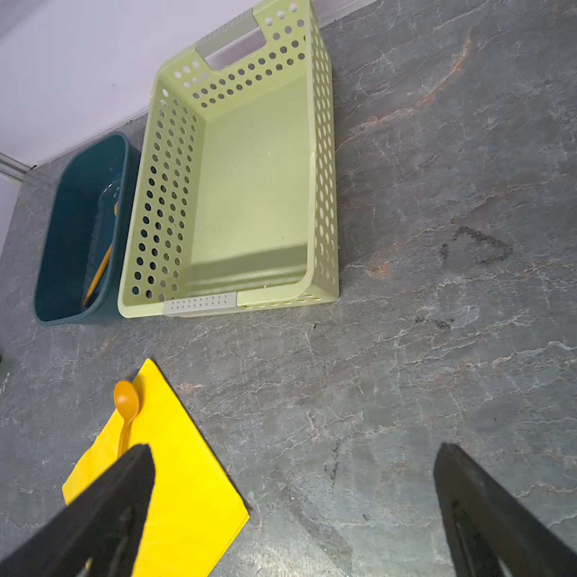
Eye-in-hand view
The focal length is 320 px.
- The green basket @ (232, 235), left or right of the fingertips, and how much? Tell me briefly.
- 6.7 cm left.
- Does the end effector have to travel left to line up with the spoon @ (126, 393)? (Y/N)
- Y
